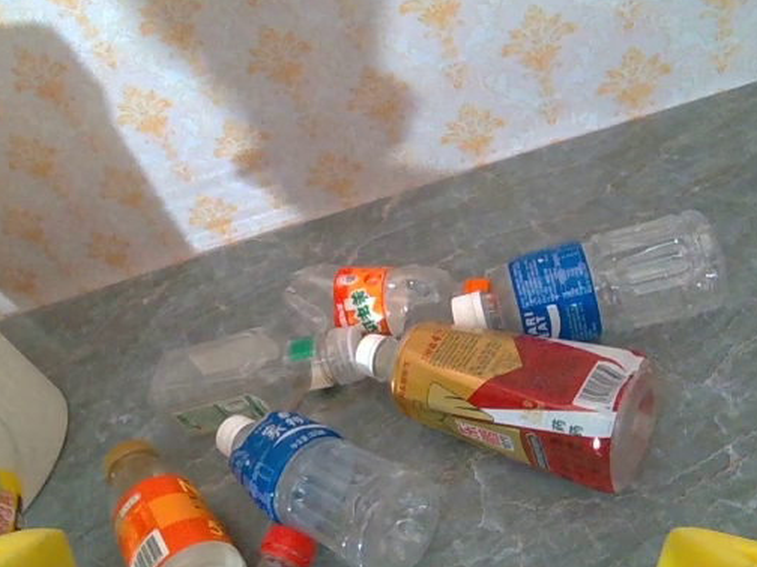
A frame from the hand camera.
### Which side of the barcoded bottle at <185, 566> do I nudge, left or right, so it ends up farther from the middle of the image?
right

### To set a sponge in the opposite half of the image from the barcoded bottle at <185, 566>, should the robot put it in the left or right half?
right

